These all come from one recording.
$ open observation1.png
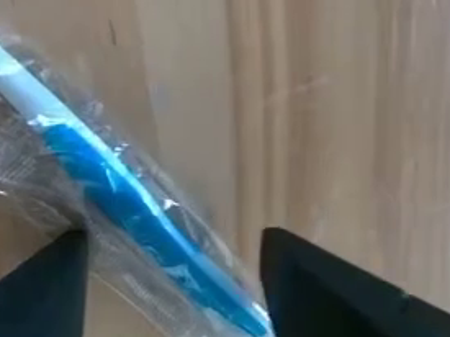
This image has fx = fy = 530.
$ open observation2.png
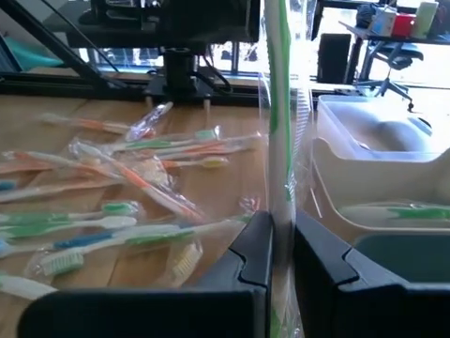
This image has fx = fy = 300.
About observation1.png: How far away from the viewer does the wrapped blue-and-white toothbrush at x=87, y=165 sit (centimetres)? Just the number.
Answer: 8.9
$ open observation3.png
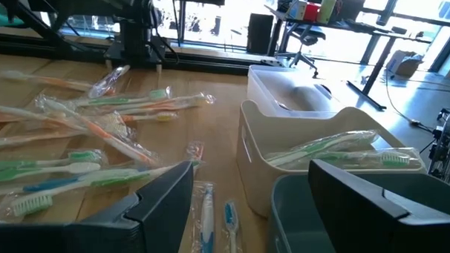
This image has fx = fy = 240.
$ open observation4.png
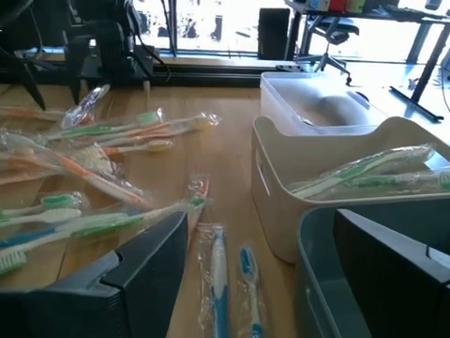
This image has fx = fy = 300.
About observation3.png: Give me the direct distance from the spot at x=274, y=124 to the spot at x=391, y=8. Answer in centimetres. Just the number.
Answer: 405.7
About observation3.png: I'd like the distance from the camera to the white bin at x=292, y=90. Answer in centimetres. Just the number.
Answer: 52.8
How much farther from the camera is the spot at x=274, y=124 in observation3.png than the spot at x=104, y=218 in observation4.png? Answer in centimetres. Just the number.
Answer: 7.3
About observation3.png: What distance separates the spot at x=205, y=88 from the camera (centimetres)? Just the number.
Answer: 51.9
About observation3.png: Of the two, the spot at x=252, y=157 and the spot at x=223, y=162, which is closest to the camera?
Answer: spot at x=252, y=157
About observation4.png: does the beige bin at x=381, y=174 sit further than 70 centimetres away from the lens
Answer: no
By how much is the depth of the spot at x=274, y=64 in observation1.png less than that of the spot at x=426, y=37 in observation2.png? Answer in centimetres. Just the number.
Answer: 173.8
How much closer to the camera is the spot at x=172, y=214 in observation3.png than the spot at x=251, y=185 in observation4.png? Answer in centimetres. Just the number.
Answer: 26.2
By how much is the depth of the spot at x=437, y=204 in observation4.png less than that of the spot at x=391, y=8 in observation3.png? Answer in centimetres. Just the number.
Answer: 305.4
